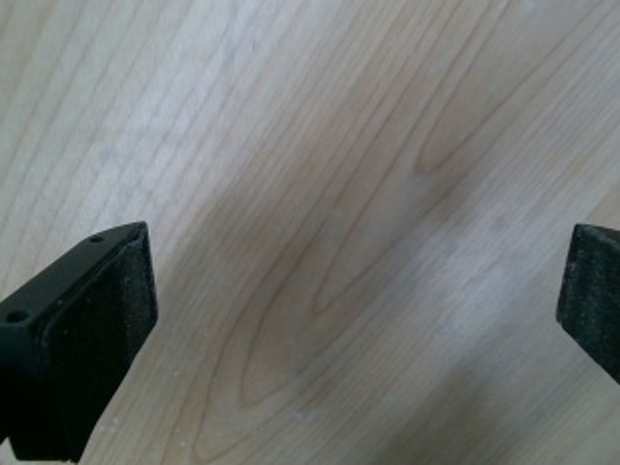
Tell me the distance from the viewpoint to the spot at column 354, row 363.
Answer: The depth is 13.3 centimetres.
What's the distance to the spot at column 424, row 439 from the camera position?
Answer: Around 14.0 centimetres.
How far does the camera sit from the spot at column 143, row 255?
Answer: Depth: 8.9 centimetres.
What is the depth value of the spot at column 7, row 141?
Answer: Estimated at 11.6 centimetres.
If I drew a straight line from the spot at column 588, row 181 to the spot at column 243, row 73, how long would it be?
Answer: Estimated: 9.6 centimetres.
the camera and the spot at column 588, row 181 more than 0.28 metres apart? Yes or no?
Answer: no
